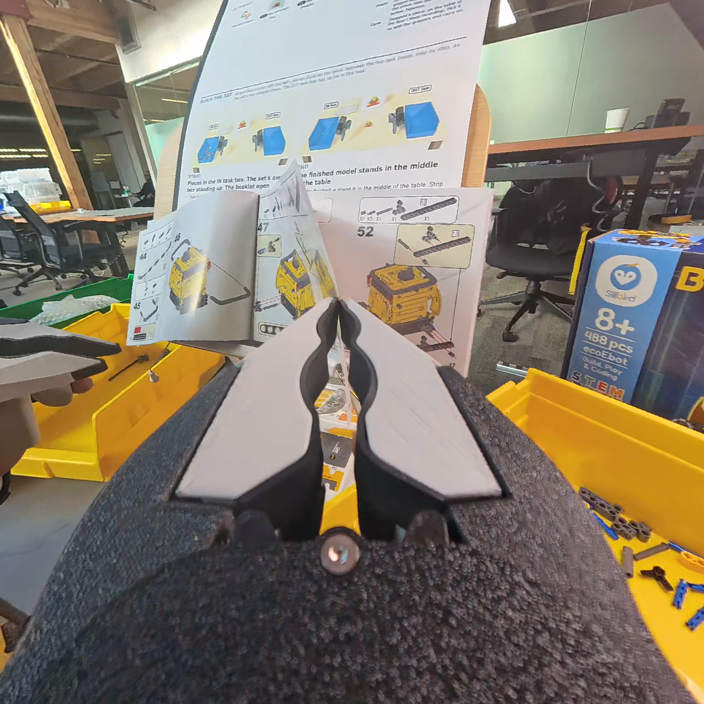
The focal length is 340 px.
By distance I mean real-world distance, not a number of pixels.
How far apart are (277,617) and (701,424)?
0.383 meters

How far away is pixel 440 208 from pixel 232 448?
0.216 m

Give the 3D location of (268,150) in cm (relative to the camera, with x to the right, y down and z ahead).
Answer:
(-7.5, -18.3, 29.4)

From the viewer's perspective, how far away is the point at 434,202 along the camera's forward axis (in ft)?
0.758

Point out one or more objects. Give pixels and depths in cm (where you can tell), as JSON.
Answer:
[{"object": "blue set box", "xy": [661, 314], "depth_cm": 28.3}, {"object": "booklet", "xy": [200, 274], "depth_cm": 28.1}, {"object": "green bin", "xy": [82, 292]}]

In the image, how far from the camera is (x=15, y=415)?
184 mm

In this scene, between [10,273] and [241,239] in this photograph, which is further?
[10,273]

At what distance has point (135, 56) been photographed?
4.494 metres

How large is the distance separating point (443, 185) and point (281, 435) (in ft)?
0.729

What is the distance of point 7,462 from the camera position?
22.3 cm

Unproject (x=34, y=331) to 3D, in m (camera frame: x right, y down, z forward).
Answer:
(-0.188, -0.013, 0.197)

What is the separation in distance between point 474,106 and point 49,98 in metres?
6.115

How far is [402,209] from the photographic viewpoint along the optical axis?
24.1 cm

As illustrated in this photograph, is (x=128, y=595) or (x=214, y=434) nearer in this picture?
(x=128, y=595)

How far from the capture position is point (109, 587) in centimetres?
5.2

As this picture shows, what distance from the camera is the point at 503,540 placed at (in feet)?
0.195

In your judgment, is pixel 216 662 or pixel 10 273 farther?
pixel 10 273

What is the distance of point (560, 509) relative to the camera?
0.064 metres
